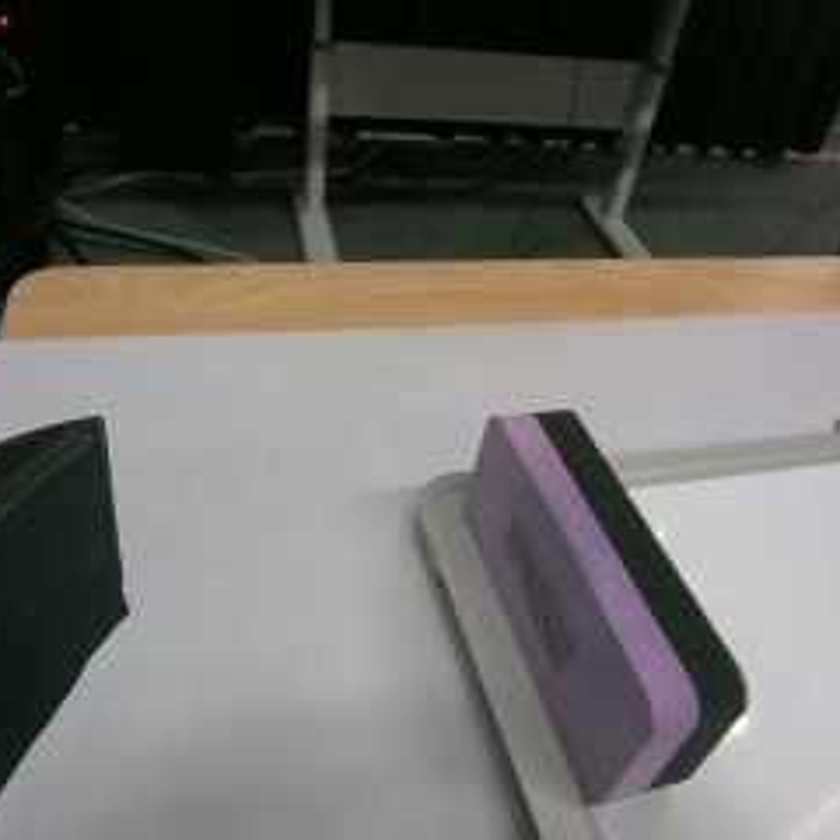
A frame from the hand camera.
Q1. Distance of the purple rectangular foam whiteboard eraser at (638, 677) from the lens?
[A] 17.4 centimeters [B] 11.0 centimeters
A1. A

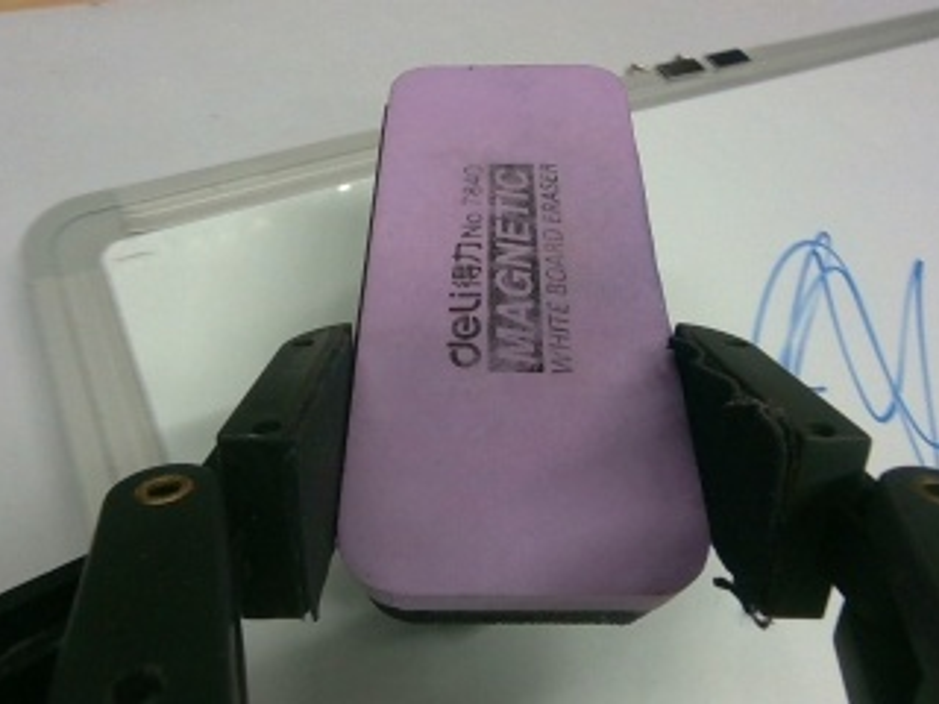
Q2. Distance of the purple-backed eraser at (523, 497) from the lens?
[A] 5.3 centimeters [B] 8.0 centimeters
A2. B

